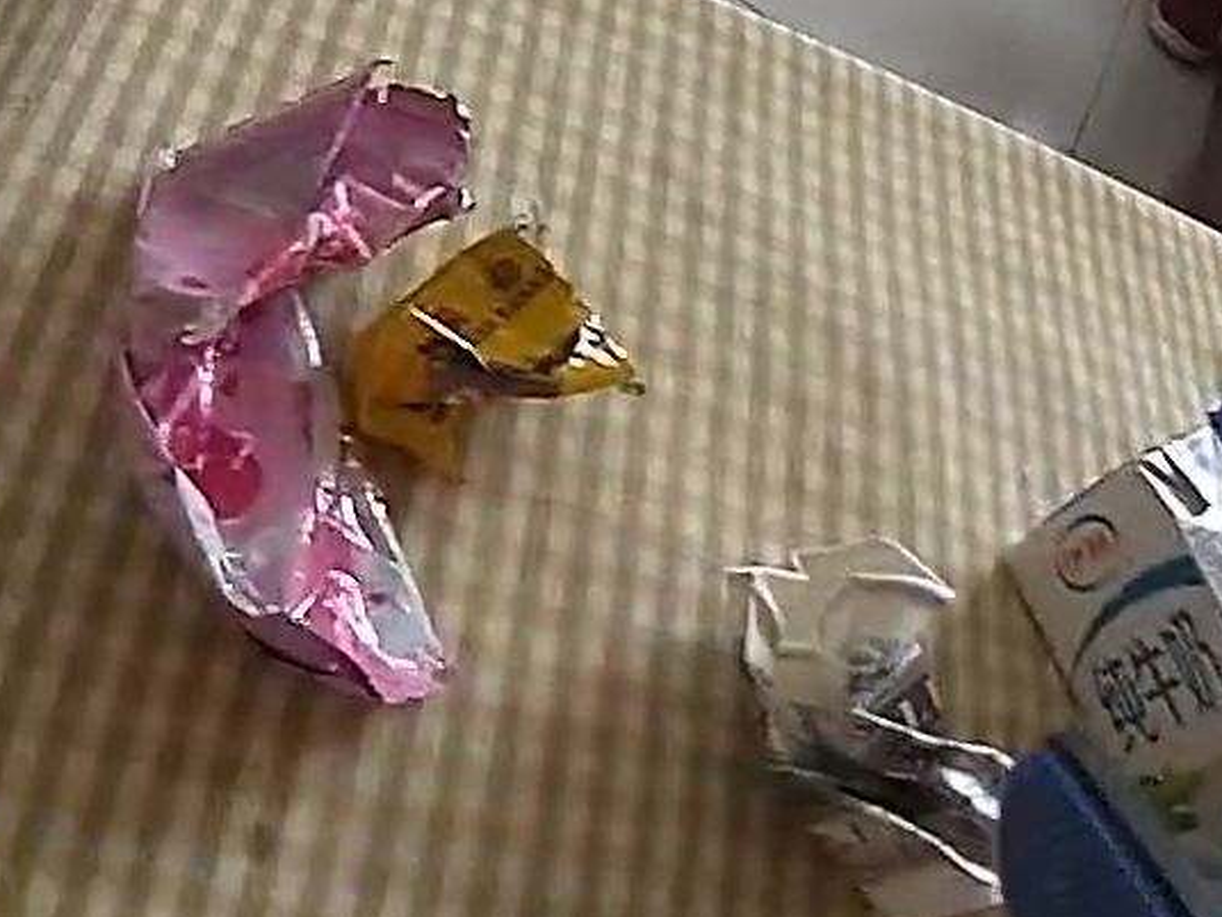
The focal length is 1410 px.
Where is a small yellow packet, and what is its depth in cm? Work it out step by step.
Position in the image: (502, 318)
Edge pixels: (382, 447), (579, 295)
Size in pixels = √((579 - 382)² + (447 - 295)²) = 249 px
Real size ≈ 5.1 cm
Depth = focal length · real size / size in pixels = 1410 · 5.1 / 249 = 28.9 cm
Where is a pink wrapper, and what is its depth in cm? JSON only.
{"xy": [235, 411], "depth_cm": 26.5}
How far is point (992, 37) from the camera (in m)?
1.330
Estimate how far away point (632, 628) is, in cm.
28.6
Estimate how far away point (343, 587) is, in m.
0.257
